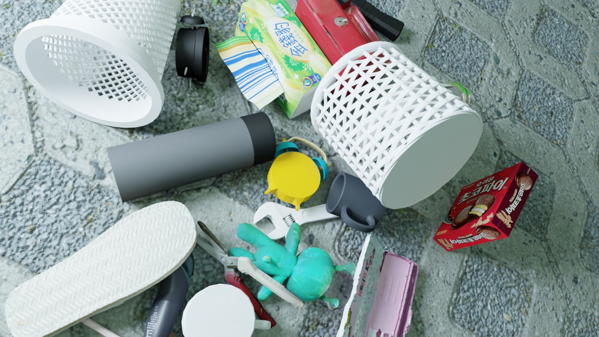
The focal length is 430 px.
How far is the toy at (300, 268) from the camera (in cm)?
65.3
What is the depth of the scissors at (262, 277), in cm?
62.6
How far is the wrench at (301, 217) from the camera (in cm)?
73.5
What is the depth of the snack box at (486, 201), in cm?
74.3
